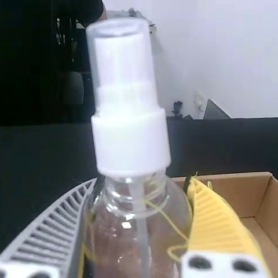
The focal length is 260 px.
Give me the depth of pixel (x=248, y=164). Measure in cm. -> It's about 35.1 centimetres away.
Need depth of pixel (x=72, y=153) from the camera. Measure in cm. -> 33.2 centimetres, roughly.
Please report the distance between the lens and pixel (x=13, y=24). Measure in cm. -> Estimated at 53.1 centimetres.
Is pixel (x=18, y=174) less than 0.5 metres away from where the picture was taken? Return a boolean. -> true
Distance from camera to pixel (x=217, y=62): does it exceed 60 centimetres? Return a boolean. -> true
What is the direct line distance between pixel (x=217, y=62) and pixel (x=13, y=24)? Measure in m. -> About 1.040 metres.
